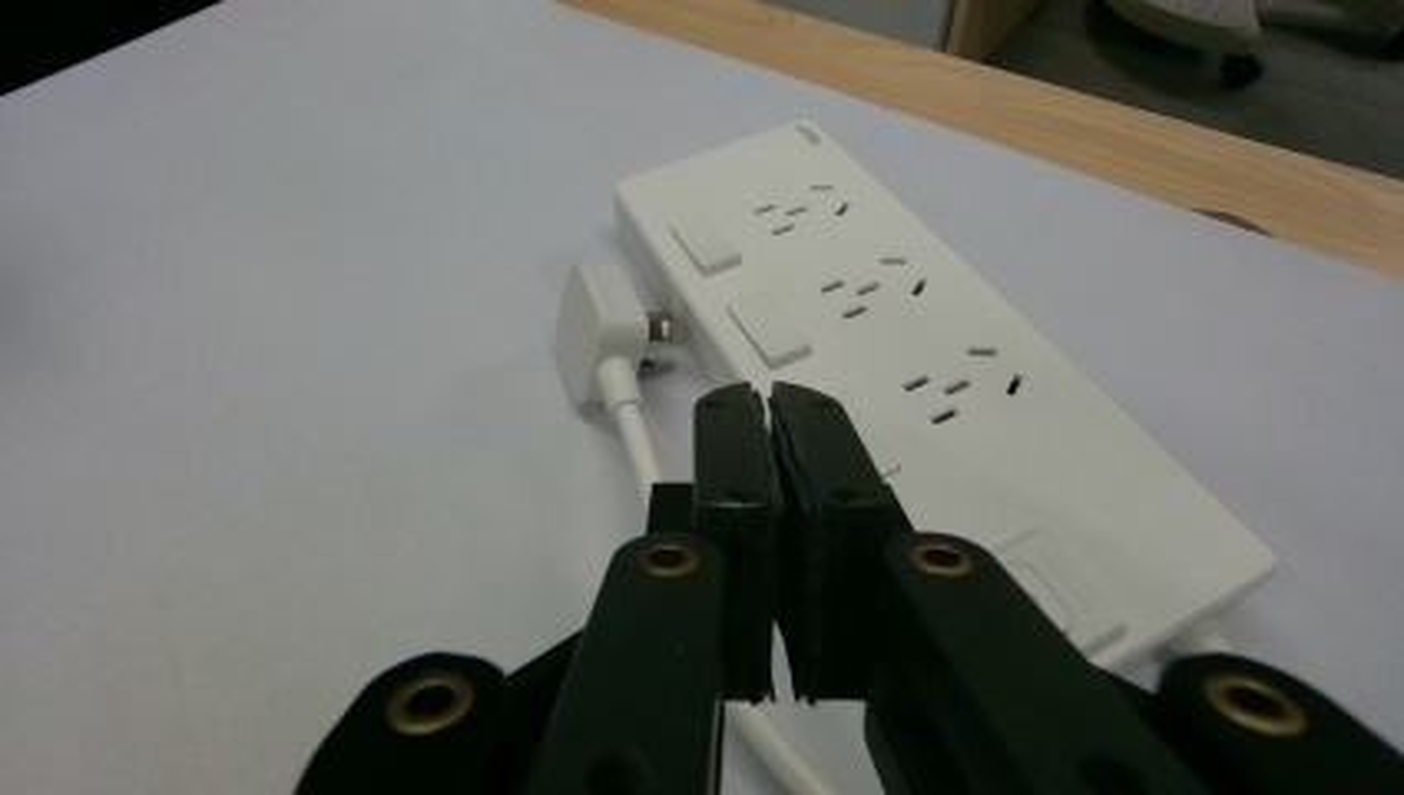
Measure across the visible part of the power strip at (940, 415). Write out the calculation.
True span: about 21.2 cm
Edge pixels: (673, 166), (1175, 633)
Apparent span = sqrt((1175 - 673)^2 + (633 - 166)^2) = 686 px
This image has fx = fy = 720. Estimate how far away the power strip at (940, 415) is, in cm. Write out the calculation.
Depth = focal length * true span / apparent span = 720 * 21.2 / 686 = 22.3 cm
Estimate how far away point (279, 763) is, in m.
0.18
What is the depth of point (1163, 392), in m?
0.23
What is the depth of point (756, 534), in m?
0.08
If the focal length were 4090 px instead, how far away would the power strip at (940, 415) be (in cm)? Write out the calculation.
Depth = focal length * true span / apparent span = 4090 * 21.2 / 686 = 126.4 cm
